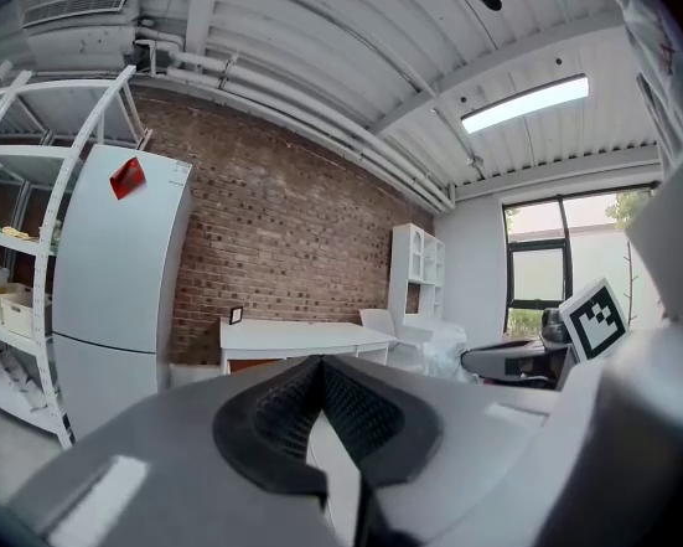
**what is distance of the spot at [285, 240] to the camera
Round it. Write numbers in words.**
five feet

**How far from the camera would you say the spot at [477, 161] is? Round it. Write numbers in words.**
six feet

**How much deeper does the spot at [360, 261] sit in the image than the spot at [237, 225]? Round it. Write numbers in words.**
three feet

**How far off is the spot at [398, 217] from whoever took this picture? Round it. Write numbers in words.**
eight feet

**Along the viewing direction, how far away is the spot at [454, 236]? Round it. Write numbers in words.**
ten feet

